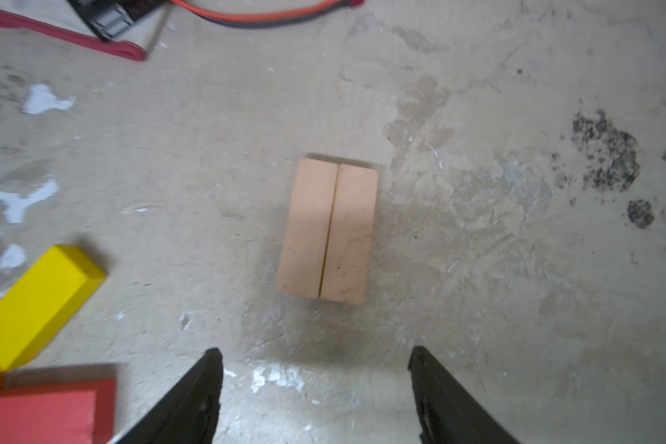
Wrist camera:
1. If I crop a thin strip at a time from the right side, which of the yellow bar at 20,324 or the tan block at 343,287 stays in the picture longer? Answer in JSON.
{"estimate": "the yellow bar"}
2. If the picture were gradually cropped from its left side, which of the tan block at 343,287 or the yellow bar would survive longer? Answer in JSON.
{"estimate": "the tan block"}
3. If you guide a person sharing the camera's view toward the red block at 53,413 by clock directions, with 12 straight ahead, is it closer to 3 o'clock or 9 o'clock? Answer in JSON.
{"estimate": "9 o'clock"}
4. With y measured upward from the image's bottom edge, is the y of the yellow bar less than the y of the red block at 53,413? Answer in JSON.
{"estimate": "no"}
